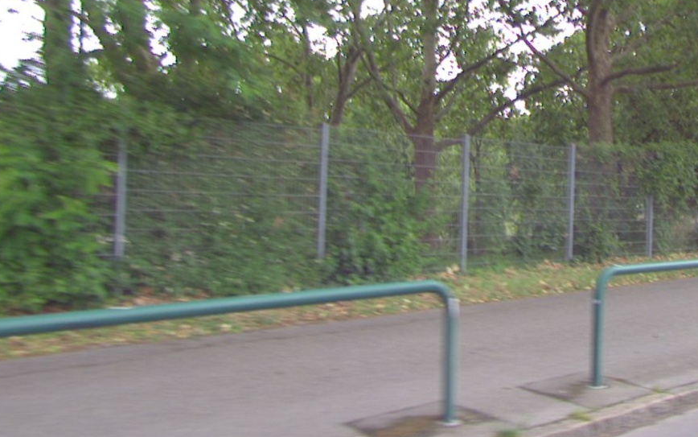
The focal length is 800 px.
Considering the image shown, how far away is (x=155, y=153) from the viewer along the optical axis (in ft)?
29.4

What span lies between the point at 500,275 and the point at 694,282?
3020mm

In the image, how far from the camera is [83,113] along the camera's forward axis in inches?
329

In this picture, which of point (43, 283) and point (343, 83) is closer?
point (43, 283)

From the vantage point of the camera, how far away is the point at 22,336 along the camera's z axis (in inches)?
284

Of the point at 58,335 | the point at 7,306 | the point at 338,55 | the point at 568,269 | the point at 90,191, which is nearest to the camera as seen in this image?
the point at 58,335

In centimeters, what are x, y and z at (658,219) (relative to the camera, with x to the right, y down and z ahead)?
(597, 3, 1476)

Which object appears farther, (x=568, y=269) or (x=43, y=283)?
(x=568, y=269)

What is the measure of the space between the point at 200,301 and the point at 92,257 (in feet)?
3.91

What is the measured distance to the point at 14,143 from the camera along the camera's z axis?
7949 millimetres

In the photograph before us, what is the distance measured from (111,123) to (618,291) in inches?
258

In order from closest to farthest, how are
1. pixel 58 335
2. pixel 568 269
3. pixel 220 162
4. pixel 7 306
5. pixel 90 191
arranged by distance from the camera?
pixel 58 335
pixel 7 306
pixel 90 191
pixel 220 162
pixel 568 269

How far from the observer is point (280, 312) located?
28.0ft

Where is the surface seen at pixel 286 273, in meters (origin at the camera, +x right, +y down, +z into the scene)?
(-0.71, 0.62, 9.74)

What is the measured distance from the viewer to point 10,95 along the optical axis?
814 centimetres

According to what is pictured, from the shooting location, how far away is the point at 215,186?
9351mm

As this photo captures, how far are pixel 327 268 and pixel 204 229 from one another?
1.61 metres

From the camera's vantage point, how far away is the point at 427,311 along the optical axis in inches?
346

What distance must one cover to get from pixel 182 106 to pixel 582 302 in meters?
5.15

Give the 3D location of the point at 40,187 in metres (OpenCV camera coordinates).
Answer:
(-2.95, -0.29, 8.23)

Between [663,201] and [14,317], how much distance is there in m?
11.5

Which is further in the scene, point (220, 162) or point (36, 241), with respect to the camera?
point (220, 162)

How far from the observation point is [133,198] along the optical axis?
8.91 m
